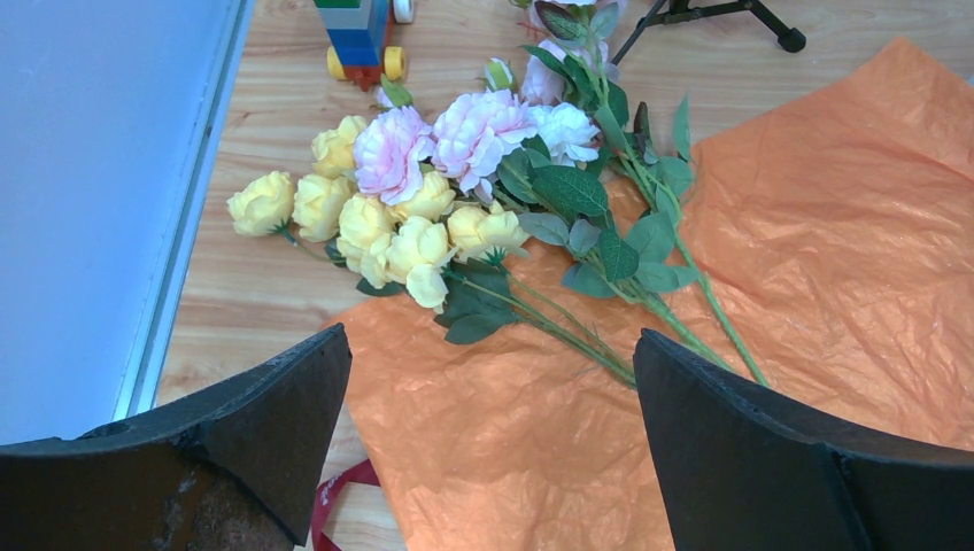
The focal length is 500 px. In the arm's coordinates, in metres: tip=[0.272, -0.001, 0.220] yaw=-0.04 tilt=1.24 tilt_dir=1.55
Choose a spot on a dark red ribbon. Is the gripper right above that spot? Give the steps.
Dark red ribbon: at (360, 475)
Spot straight below the gripper: (505, 409)
Offset right in the picture ~ -0.096 m
Offset up in the picture ~ -0.045 m
Picture right, in the arm's axes = (cos(yaw), sin(yaw)) = (cos(-0.04), sin(-0.04)) = (0.999, -0.040)
Picture up, in the arm's axes = (-sin(yaw), cos(yaw)) = (0.040, 0.999)
Move = offset right * picture right + offset up * picture up = -0.096 * (0.999, -0.040) + (-0.045) * (0.040, 0.999) = (-0.098, -0.041) m
Goal = tip + move = (0.272, -0.001) + (-0.098, -0.041) = (0.174, -0.042) m
Length of the move = sqrt((-0.098)**2 + (-0.041)**2) = 0.106 m
Lined up (within 0.02 m)? 0.106 >= 0.02, so no
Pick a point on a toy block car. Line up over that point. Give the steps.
Toy block car: at (363, 57)
Spot straight below the gripper: (505, 409)
Offset right in the picture ~ -0.114 m
Offset up in the picture ~ 0.268 m
Picture right, in the arm's axes = (cos(yaw), sin(yaw)) = (cos(-0.04), sin(-0.04)) = (0.999, -0.040)
Picture up, in the arm's axes = (-sin(yaw), cos(yaw)) = (0.040, 0.999)
Move = offset right * picture right + offset up * picture up = -0.114 * (0.999, -0.040) + 0.268 * (0.040, 0.999) = (-0.103, 0.272) m
Goal = tip + move = (0.272, -0.001) + (-0.103, 0.272) = (0.169, 0.271) m
Length of the move = sqrt((-0.103)**2 + 0.272**2) = 0.291 m
Lined up before the move (within 0.02 m)? 0.291 >= 0.02, so no
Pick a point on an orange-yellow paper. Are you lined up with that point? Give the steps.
Orange-yellow paper: at (829, 223)
Spot straight below the gripper: (505, 409)
Offset right in the picture ~ 0.246 m
Offset up in the picture ~ 0.136 m
Picture right, in the arm's axes = (cos(yaw), sin(yaw)) = (cos(-0.04), sin(-0.04)) = (0.999, -0.040)
Picture up, in the arm's axes = (-sin(yaw), cos(yaw)) = (0.040, 0.999)
Move = offset right * picture right + offset up * picture up = 0.246 * (0.999, -0.040) + 0.136 * (0.040, 0.999) = (0.251, 0.126) m
Goal = tip + move = (0.272, -0.001) + (0.251, 0.126) = (0.523, 0.125) m
Length of the move = sqrt(0.251**2 + 0.126**2) = 0.281 m
Lined up (within 0.02 m)? 0.281 >= 0.02, so no
